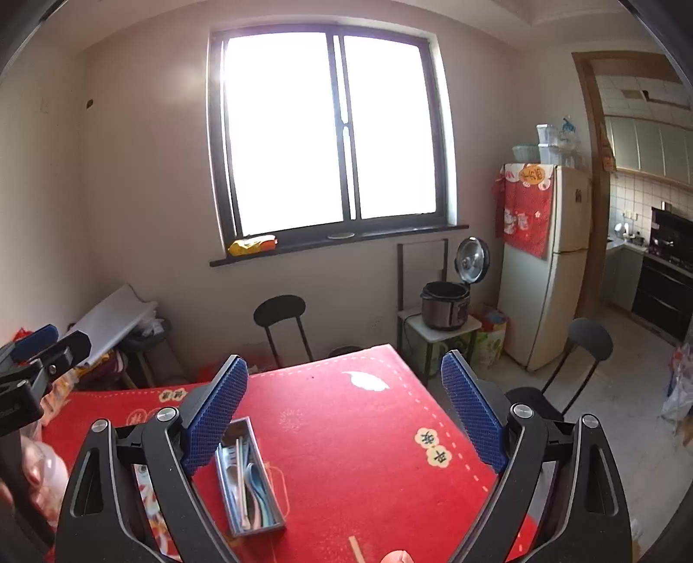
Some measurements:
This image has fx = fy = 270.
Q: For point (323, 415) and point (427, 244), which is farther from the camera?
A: Point (427, 244).
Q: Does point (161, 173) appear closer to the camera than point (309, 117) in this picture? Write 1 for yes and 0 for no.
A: 1
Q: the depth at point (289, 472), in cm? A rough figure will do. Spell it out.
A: Forty-three centimetres.
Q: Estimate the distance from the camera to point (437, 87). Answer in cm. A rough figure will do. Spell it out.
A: One hundred thirty-four centimetres.
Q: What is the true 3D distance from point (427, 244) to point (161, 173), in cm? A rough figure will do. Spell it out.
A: One hundred fifty-eight centimetres.
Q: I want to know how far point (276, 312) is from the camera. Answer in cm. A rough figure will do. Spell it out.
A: One hundred eighteen centimetres.
